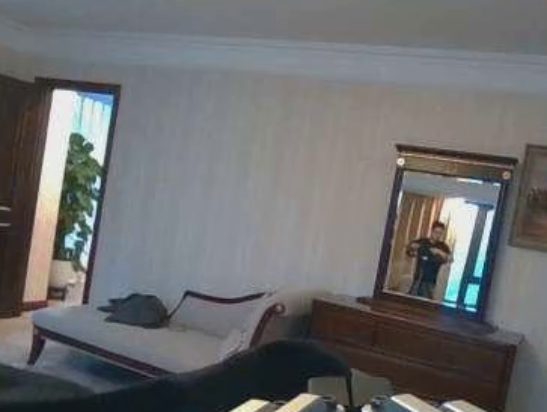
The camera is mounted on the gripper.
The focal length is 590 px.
Q: How far off is the spot at x=366, y=237 from whoever took this picture, in m?
A: approx. 3.72 meters
Q: Can you tell if the spot at x=256, y=126 is more than 2 meters away from the camera?
A: yes
Q: The spot at x=296, y=287 or the spot at x=498, y=11, which one's closer?
A: the spot at x=498, y=11
Q: So how far away from us is the spot at x=314, y=282 in this picture, in m?
A: approx. 3.86 meters
Q: How far is the spot at x=94, y=264 from where the picture was taken, in m?
A: approx. 4.65 meters
Q: Find the distance between the spot at x=106, y=287 and the camera. Answer in m.
A: approx. 4.61 meters
